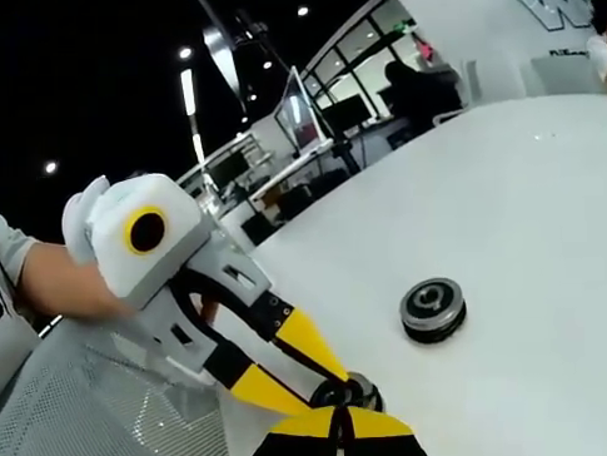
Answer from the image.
<question>Let me check the distance from the point at [314, 261] to the point at [177, 95].
(a) 3.48 m
(b) 1.66 m</question>
<answer>(a) 3.48 m</answer>
<question>Find the distance between the point at [314, 261] and the camera.
(a) 0.62 m
(b) 0.11 m
(c) 0.19 m
(d) 0.35 m</question>
<answer>(d) 0.35 m</answer>
<question>Which of these is closer to the viewer: the point at [187, 258] or the point at [346, 48]?
(a) the point at [346, 48]
(b) the point at [187, 258]</question>
<answer>(b) the point at [187, 258]</answer>
